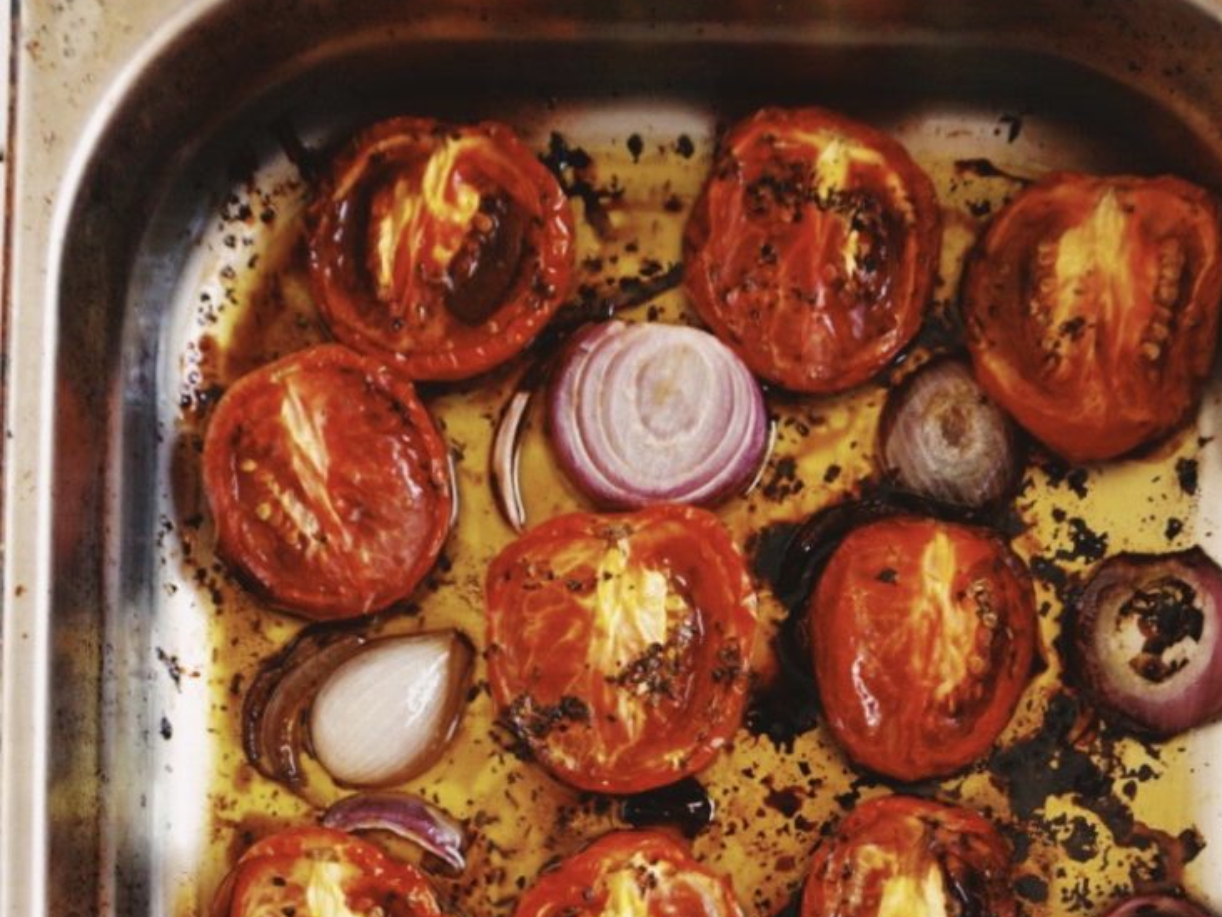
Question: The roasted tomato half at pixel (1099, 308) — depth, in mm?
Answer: Around 478 millimetres.

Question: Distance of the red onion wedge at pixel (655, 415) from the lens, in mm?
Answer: Around 484 millimetres.

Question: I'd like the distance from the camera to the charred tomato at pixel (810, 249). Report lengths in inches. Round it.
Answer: Around 19 inches.

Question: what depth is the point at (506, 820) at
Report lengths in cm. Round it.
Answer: Around 49 centimetres.

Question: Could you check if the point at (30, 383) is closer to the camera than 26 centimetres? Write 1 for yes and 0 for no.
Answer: 0

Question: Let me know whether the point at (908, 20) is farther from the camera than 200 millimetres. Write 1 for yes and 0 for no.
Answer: 1

